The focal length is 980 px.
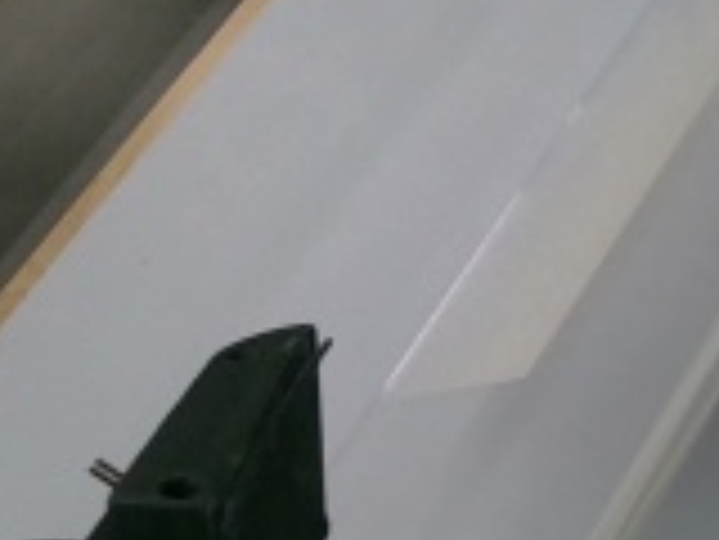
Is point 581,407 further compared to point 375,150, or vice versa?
point 375,150

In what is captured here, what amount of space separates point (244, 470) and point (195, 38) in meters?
1.764

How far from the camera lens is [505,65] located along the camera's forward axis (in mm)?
413

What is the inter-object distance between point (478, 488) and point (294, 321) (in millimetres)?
114

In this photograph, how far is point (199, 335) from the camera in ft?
1.335

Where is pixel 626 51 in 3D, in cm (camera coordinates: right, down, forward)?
(10.7, -8.6, 38.4)

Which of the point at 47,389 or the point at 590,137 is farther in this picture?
the point at 47,389

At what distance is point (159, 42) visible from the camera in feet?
5.937

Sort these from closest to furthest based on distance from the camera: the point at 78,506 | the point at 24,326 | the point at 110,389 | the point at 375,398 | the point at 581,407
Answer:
the point at 581,407
the point at 375,398
the point at 78,506
the point at 110,389
the point at 24,326

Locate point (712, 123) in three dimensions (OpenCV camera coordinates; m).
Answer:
(0.127, -0.053, 0.343)

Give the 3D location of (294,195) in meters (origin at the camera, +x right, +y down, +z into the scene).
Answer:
(-0.027, -0.031, 0.429)

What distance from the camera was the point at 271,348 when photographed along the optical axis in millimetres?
98

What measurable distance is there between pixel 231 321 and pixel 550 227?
0.448 feet

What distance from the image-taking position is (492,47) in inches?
16.73

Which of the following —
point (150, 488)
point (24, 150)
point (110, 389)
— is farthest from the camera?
point (24, 150)

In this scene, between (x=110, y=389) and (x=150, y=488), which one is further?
(x=110, y=389)

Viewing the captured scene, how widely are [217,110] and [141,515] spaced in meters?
0.434

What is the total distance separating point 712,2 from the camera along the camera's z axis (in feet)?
1.240

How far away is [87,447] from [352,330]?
121mm

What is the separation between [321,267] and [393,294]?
3.9 centimetres

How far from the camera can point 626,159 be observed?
1.157 ft

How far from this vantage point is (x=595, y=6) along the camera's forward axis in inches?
16.10

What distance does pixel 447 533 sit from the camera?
0.985 feet
